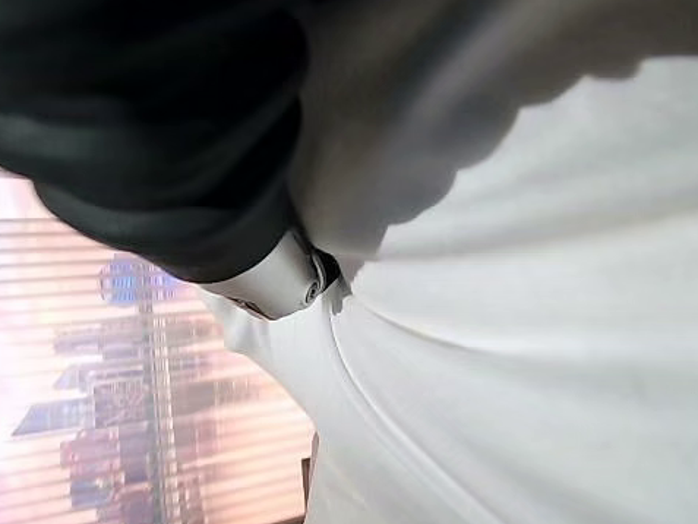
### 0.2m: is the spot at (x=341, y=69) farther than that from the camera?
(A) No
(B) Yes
(A)

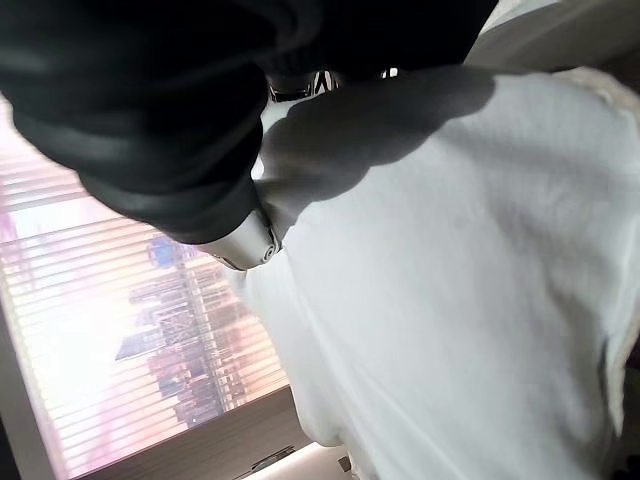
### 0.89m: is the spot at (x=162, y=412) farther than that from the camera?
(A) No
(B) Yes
(B)

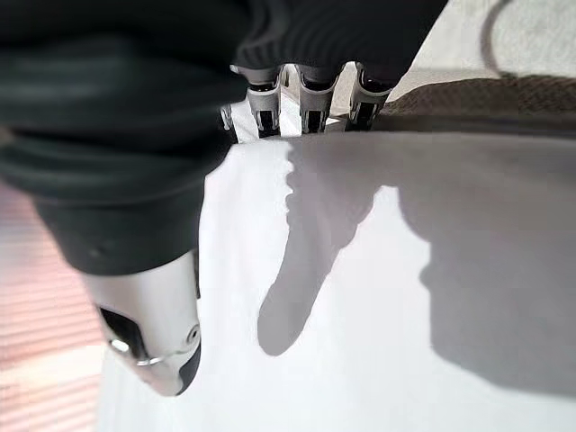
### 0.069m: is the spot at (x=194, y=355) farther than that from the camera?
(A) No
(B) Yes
(B)

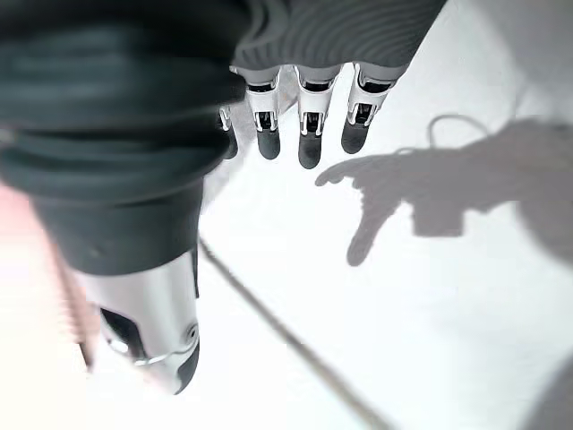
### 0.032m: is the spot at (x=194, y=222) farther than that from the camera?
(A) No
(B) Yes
(B)

